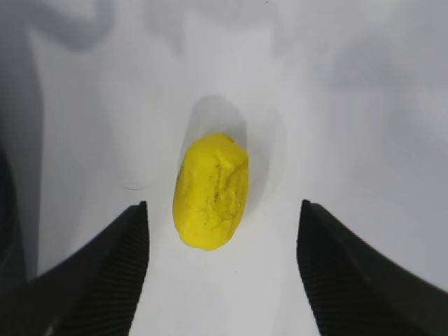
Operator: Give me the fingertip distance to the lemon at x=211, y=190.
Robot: ~68 millimetres
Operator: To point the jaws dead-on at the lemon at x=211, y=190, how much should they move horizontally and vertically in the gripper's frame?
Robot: left by 5 millimetres, then down by 22 millimetres
